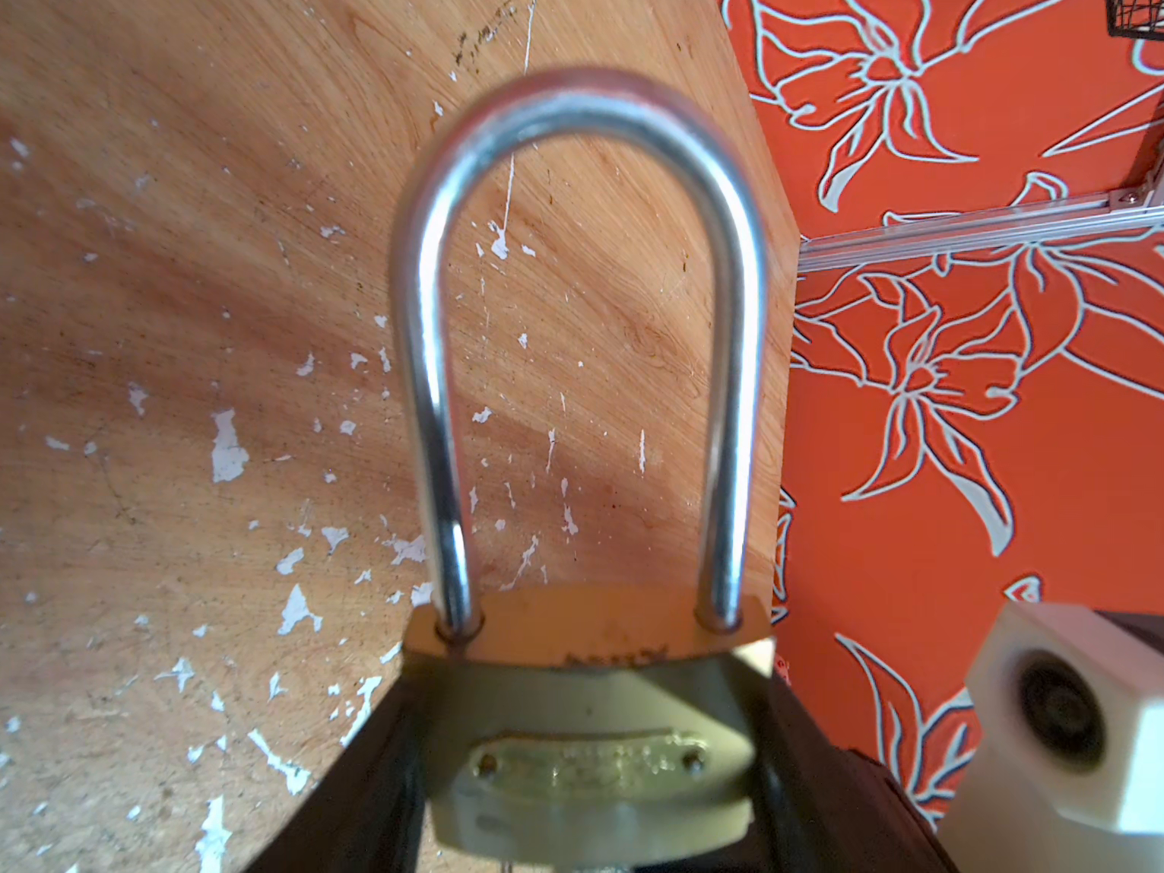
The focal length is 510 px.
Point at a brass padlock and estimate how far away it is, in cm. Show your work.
Position in the image: (589, 690)
Edge pixels: (416, 470), (751, 465)
Apparent size = sqrt((751 - 416)**2 + (470 - 465)**2) = 335 px
Actual size ~ 4.7 cm
Depth = focal length * actual size / apparent size = 510 * 4.7 / 335 = 7.2 cm
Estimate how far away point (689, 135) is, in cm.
6.1
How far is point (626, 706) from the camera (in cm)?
7.5
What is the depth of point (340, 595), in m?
0.178
